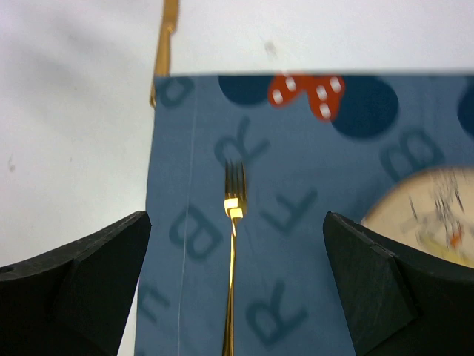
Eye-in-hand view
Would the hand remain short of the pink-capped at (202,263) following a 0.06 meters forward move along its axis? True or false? This photo doesn't show any pink-capped.
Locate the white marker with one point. I don't see the white marker anywhere in the frame.
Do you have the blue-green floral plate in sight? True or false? False
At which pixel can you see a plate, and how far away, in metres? (429,215), 0.27 meters
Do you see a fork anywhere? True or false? True
